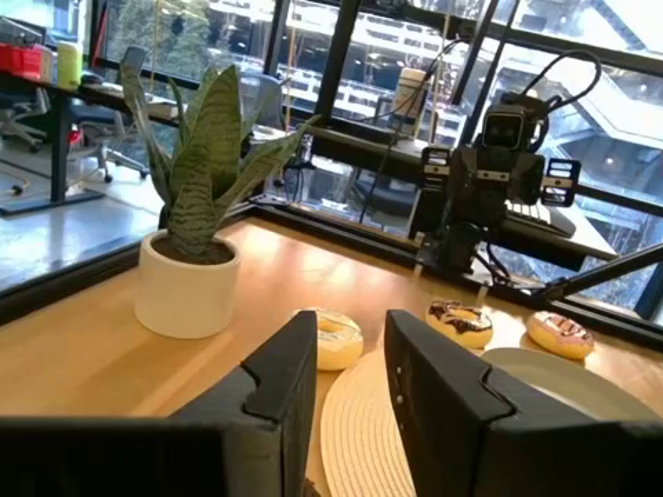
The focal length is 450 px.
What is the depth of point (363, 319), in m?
0.54
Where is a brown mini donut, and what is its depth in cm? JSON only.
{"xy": [462, 322], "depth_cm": 52.7}
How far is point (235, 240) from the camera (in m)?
0.68
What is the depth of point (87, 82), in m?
2.21
